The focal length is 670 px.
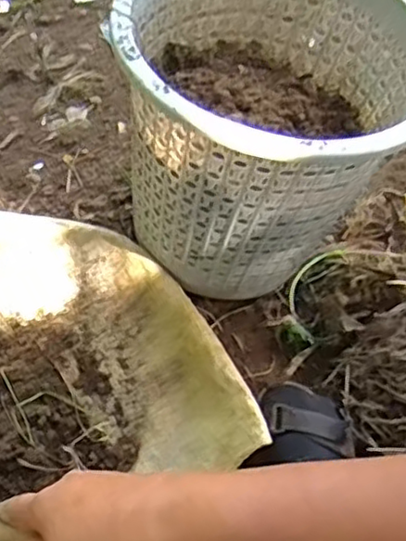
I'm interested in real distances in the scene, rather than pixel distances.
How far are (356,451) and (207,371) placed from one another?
16.9 centimetres

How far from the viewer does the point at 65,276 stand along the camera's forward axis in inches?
28.87

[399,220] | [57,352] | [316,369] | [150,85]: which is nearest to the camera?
[150,85]

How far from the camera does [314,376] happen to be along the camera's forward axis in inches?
30.32

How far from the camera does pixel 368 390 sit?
72.3 centimetres

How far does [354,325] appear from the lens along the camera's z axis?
29.54 inches

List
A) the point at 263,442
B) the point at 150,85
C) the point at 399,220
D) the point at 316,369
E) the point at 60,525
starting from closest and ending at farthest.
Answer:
the point at 60,525, the point at 150,85, the point at 263,442, the point at 316,369, the point at 399,220

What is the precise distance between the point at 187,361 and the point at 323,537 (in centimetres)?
41.1

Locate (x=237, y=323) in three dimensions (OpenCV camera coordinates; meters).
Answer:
(0.039, 0.061, 0.774)

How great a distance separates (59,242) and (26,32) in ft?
1.38

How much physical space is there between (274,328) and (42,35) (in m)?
0.57

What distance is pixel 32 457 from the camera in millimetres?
597

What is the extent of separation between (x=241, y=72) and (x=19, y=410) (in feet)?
1.31

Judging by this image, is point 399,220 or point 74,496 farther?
point 399,220

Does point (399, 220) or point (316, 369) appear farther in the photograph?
point (399, 220)

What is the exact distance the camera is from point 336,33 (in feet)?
2.39

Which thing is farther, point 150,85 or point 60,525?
point 150,85

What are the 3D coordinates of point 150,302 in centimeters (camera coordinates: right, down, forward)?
(-5.9, 3.6, 74.0)

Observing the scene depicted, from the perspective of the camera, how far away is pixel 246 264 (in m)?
0.70

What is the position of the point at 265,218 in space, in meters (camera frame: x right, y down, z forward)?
(0.056, -0.047, 0.624)

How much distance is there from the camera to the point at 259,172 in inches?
22.34

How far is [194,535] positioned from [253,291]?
45.4 cm

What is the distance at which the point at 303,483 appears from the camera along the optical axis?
0.33 metres
